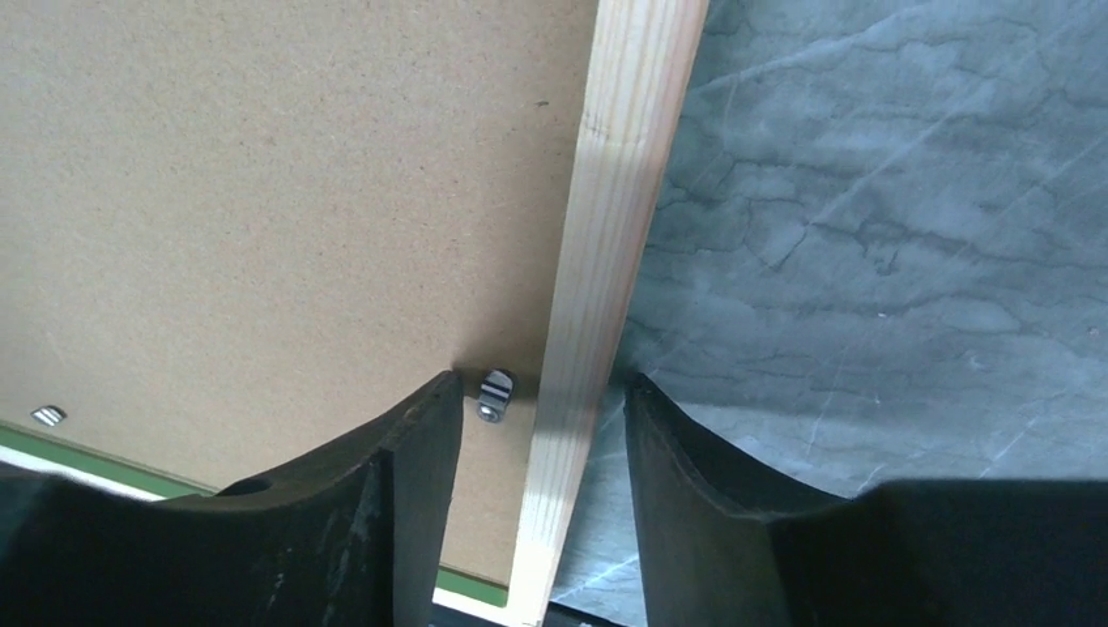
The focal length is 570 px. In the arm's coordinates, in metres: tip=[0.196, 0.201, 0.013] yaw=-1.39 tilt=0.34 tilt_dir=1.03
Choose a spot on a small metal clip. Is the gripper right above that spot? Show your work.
Small metal clip: at (498, 384)
Spot straight below the gripper: (542, 382)
Gap right in the picture ≈ -0.011 m
Gap up in the picture ≈ -0.001 m
Picture right, in the arm's axes = (cos(yaw), sin(yaw)) = (cos(-1.39), sin(-1.39)) = (0.180, -0.984)
Picture up, in the arm's axes = (-sin(yaw), cos(yaw)) = (0.984, 0.180)
Move = gap right × picture right + gap up × picture up = -0.011 × (0.180, -0.984) + (-0.001) × (0.984, 0.180) = (-0.003, 0.011) m
New position = tip + move = (0.196, 0.201) + (-0.003, 0.011) = (0.193, 0.212) m
Distance to move = √((-0.003)² + 0.011²) = 0.011 m
Lined up (within 0.02 m)? 0.011 < 0.02, so yes
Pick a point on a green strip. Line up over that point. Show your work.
Green strip: at (43, 447)
Spot straight below the gripper: (542, 382)
Gap right in the picture ≈ -0.224 m
Gap up in the picture ≈ -0.086 m
Picture right, in the arm's axes = (cos(yaw), sin(yaw)) = (cos(-1.39), sin(-1.39)) = (0.180, -0.984)
Picture up, in the arm's axes = (-sin(yaw), cos(yaw)) = (0.984, 0.180)
Move = gap right × picture right + gap up × picture up = -0.224 × (0.180, -0.984) + (-0.086) × (0.984, 0.180) = (-0.125, 0.205) m
New position = tip + move = (0.196, 0.201) + (-0.125, 0.205) = (0.071, 0.406) m
Distance to move = √((-0.125)² + 0.205²) = 0.240 m
Lined up already (within 0.02 m)? 0.240 ≥ 0.02, so no
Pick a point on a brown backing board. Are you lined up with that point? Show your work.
Brown backing board: at (290, 162)
Spot straight below the gripper: (542, 382)
Gap right in the picture ≈ -0.056 m
Gap up in the picture ≈ 0.056 m
Picture right, in the arm's axes = (cos(yaw), sin(yaw)) = (cos(-1.39), sin(-1.39)) = (0.180, -0.984)
Picture up, in the arm's axes = (-sin(yaw), cos(yaw)) = (0.984, 0.180)
Move = gap right × picture right + gap up × picture up = -0.056 × (0.180, -0.984) + 0.056 × (0.984, 0.180) = (0.045, 0.065) m
New position = tip + move = (0.196, 0.201) + (0.045, 0.065) = (0.241, 0.266) m
Distance to move = √(0.045² + 0.065²) = 0.079 m
Lined up (within 0.02 m)? 0.079 ≥ 0.02, so no
